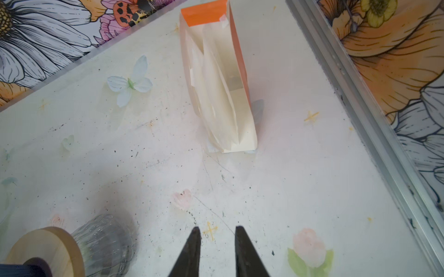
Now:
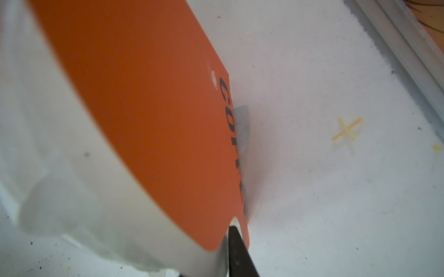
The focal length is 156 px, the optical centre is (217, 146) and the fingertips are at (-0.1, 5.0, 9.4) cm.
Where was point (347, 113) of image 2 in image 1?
[312, 108]
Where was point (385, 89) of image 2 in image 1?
[330, 100]
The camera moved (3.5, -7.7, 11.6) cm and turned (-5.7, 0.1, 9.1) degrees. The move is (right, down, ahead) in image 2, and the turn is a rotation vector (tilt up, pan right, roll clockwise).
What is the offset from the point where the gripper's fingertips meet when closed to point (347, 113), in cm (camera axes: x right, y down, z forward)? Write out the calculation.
Match in image 1: (312, 108)
Lens distortion: small
Corrected for the turn = (312, 108) rotated by (5.7, -0.1, -9.1) degrees = (306, 76)
Shift in x = 306 - 347 = -41 px
Pixels from centre = 306 - 217 = 89 px
Depth = (focal length * move right - pixels from centre * move ahead) / shift = (156 * 3.5 - 89 * 11.6) / (-41) = (546 - 1032.4) / (-41) = -486.4 / (-41) = 11.9 cm
Right of the camera = (x - centre x) * depth / focal length = (347 - 217) * 11.9 / 156 = 9.9 cm
Down from the camera = (y - centre y) * depth / focal length = (113 - 146) * 11.9 / 156 = -2.5 cm
Offset = (right, down, depth) - fingertips = (9.9, -2.5, 11.9) - (-0.1, 5.0, 9.4) = (10.0, -7.5, 2.5) cm
Between the fingers? no
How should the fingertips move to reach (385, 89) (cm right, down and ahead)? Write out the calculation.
Match in image 1: (330, 100)
Lens distortion: small
Corrected for the turn = (330, 100) rotated by (5.7, -0.1, -9.1) degrees = (324, 64)
Shift in x = 324 - 385 = -61 px
Pixels from centre = 324 - 217 = 107 px
Depth = (focal length * move right - pixels from centre * move ahead) / shift = (156 * 3.5 - 107 * 11.6) / (-61) = (546 - 1241.2) / (-61) = -695.2 / (-61) = 11.4 cm
Right of the camera ~ 12.3 cm
Down from the camera ~ -3.9 cm
Offset = (right, down, depth) - fingertips = (12.3, -3.9, 11.4) - (-0.1, 5.0, 9.4) = (12.4, -8.9, 2.0) cm
Between the fingers? no
